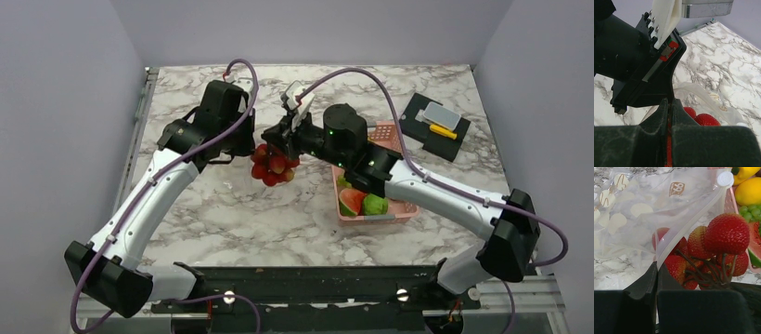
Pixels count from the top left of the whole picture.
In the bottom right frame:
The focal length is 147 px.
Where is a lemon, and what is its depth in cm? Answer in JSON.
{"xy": [753, 191], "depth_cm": 33.6}
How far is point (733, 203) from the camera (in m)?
0.32
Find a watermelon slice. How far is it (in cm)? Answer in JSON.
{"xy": [758, 250], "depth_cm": 33.0}
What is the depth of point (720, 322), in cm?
2.9
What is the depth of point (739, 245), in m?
0.12
